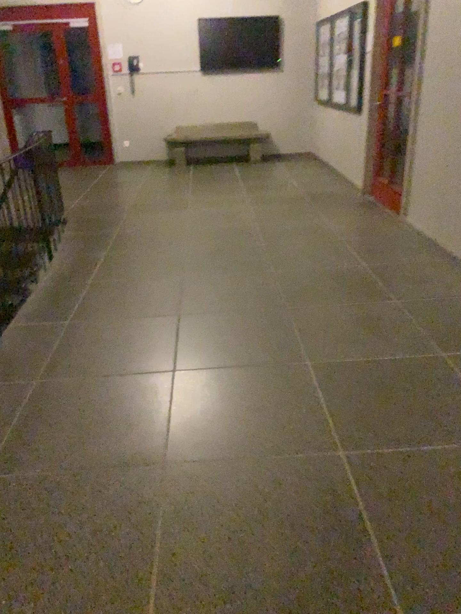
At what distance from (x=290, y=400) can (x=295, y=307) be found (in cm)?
100

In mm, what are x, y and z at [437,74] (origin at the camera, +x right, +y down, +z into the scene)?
(1542, -1680, 3807)

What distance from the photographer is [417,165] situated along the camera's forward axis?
4.27 metres

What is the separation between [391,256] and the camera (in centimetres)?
400

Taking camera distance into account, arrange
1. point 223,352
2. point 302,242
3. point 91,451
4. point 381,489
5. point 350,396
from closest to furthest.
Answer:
point 381,489, point 91,451, point 350,396, point 223,352, point 302,242

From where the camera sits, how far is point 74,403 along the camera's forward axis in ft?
7.79

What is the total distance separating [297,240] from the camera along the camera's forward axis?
14.7ft

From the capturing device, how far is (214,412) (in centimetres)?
226

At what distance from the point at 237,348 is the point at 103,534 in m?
1.29

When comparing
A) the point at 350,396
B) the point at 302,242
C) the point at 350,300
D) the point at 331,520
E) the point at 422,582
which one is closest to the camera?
the point at 422,582

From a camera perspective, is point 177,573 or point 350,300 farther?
point 350,300

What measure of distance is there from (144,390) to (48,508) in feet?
2.43

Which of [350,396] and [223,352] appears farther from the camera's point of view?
[223,352]

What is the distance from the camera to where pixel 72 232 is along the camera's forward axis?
4.89 m

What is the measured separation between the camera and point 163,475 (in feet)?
6.30

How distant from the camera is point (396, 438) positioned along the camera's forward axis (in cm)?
205

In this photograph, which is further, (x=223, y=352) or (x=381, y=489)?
(x=223, y=352)

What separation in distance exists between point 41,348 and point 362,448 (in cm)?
183

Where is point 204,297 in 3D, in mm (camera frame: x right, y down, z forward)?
(-170, -19, 3420)

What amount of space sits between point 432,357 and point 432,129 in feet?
7.26

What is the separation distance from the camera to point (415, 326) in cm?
291

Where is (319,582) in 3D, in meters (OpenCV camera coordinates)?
(0.26, 0.82, 1.49)

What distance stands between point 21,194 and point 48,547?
2.71m
